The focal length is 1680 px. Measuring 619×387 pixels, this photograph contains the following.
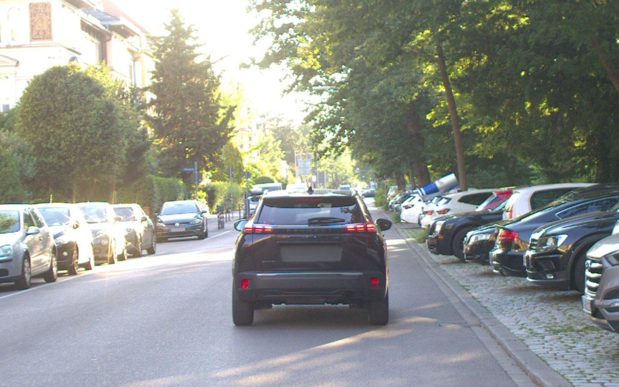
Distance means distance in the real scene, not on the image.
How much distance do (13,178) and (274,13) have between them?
993 inches

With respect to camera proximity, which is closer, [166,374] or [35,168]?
[166,374]

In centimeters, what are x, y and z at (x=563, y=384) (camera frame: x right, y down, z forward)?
(195, 145, 1291)

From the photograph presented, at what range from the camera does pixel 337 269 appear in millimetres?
18009

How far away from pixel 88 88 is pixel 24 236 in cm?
3443

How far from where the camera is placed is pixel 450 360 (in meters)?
15.5

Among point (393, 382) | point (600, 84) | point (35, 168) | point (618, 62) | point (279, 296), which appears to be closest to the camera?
point (393, 382)

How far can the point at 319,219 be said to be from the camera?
18.1m

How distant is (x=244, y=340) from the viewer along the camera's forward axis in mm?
17623

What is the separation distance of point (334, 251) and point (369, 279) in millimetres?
473

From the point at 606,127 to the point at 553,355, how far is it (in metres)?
31.5

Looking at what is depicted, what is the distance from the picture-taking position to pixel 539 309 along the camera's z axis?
817 inches

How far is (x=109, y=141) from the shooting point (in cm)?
6289

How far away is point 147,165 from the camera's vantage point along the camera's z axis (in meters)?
75.7

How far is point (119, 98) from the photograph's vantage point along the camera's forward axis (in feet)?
206

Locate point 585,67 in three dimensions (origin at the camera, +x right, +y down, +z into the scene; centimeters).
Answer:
(733, -331, 4492)

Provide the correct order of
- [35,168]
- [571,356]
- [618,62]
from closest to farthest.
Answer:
[571,356], [618,62], [35,168]

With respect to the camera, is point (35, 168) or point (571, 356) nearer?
point (571, 356)

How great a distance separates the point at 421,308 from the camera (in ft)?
72.1

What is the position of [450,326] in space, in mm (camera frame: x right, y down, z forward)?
(1615, 1509, 19278)

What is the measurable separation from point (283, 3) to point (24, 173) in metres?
25.1

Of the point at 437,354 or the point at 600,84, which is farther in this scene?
the point at 600,84

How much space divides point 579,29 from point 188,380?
1263 inches
